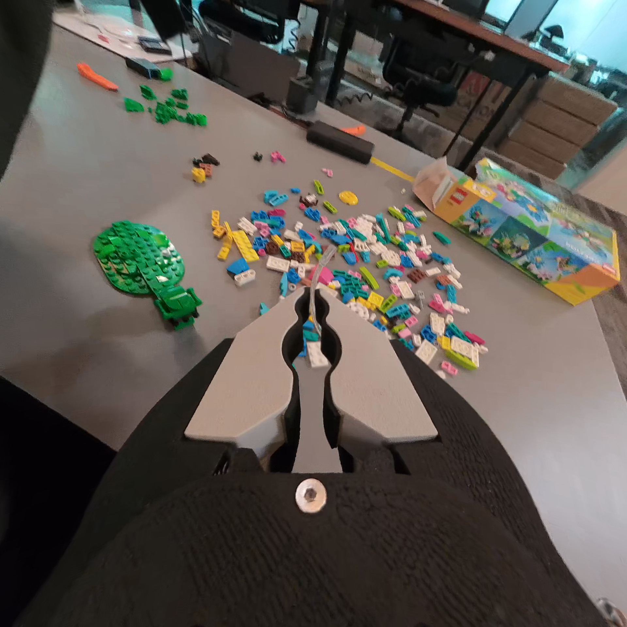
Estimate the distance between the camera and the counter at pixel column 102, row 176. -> The camera sees the counter at pixel column 102, row 176 at a depth of 310 mm.
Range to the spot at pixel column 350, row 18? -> The distance between the lens and the spot at pixel column 350, row 18 is 1541 mm.
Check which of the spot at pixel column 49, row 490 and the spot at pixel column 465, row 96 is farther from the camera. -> Between the spot at pixel column 49, row 490 and the spot at pixel column 465, row 96, the one lying at greater depth is the spot at pixel column 465, row 96.
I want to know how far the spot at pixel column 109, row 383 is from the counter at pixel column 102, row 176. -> From the spot at pixel column 109, row 383 to the counter at pixel column 102, row 176 it is 264 mm.
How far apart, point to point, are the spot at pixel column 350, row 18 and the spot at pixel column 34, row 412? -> The spot at pixel column 350, row 18 and the spot at pixel column 34, row 412 are 2287 mm apart.
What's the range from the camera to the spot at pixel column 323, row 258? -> The spot at pixel column 323, row 258 has a depth from the camera of 184 mm.
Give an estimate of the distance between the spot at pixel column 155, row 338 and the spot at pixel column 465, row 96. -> As the crow flies, the spot at pixel column 155, row 338 to the spot at pixel column 465, row 96 is 4147 mm.
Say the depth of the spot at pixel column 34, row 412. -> As far as I can tell, the spot at pixel column 34, row 412 is 239 mm from the camera.
